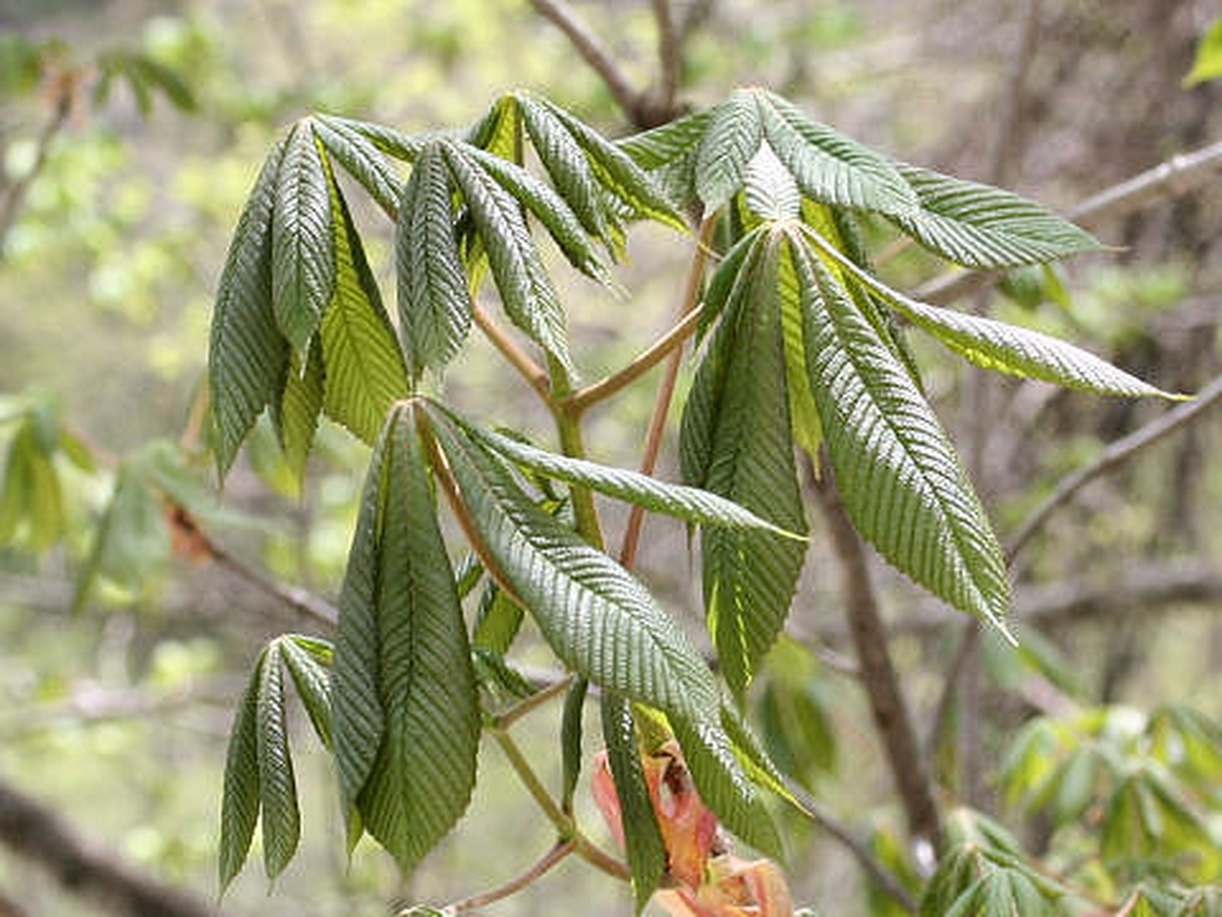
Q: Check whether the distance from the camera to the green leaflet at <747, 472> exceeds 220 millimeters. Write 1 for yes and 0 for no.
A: 1
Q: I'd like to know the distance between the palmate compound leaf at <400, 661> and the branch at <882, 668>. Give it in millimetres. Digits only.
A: 407
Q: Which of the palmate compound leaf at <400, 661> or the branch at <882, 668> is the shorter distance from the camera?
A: palmate compound leaf
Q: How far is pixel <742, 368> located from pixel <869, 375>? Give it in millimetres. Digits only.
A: 30
